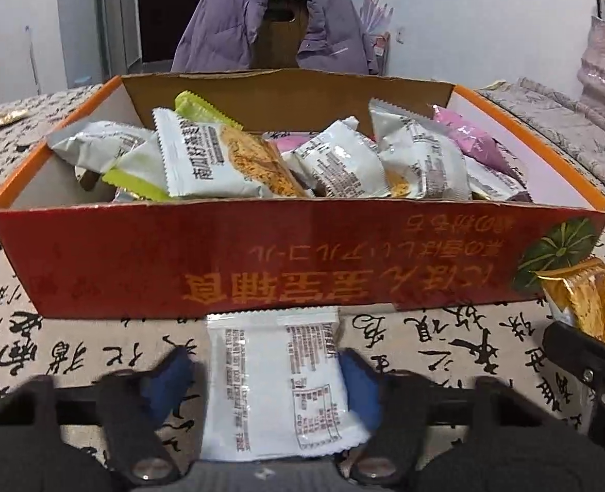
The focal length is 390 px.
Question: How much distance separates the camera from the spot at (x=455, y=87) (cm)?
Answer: 33.8 centimeters

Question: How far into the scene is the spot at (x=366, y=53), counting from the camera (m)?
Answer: 1.084 meters

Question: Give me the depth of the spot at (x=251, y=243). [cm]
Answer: 15.1 centimeters

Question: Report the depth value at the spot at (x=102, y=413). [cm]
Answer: 7.2 centimeters

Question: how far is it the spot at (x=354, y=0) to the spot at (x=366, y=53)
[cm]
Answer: 154.7 centimeters

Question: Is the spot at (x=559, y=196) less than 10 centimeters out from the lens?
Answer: no

